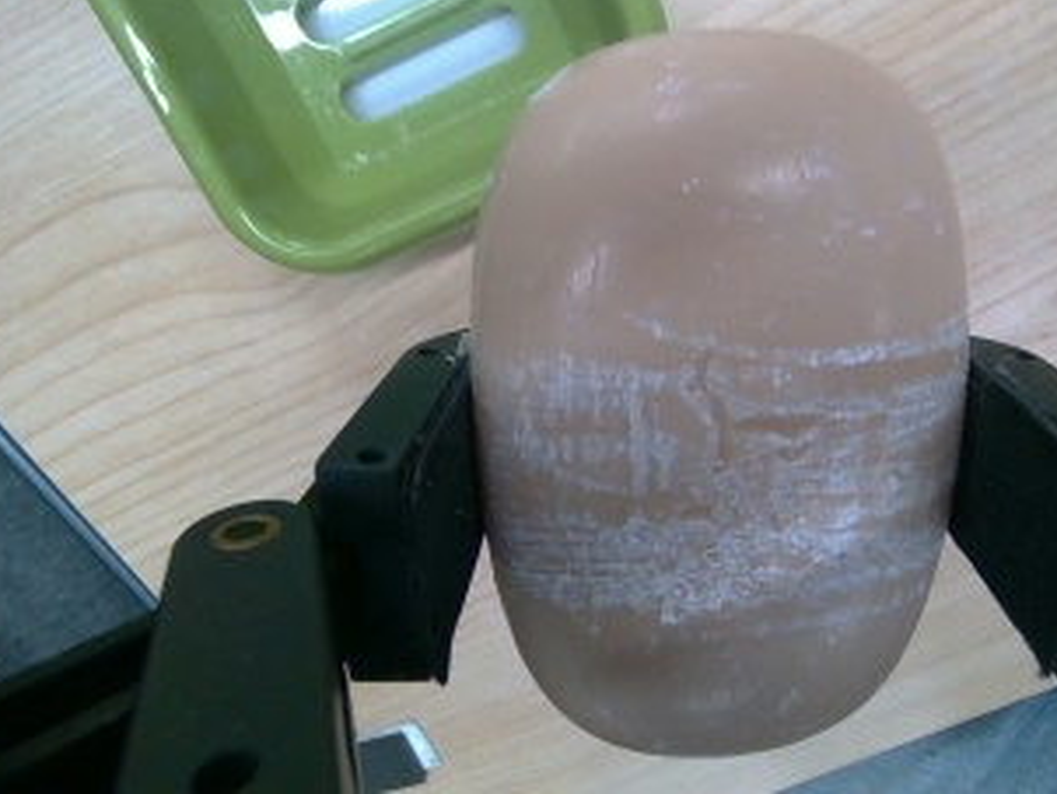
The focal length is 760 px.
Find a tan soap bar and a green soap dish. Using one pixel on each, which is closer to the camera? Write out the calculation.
Tan soap bar: pixel (722, 295), depth ≈ 6.4 cm
Green soap dish: pixel (341, 71), depth ≈ 16.4 cm
Depths: 6.4 < 16.4
Answer: tan soap bar
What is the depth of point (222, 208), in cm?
14.5
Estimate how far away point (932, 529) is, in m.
0.08
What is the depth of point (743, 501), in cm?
7.1
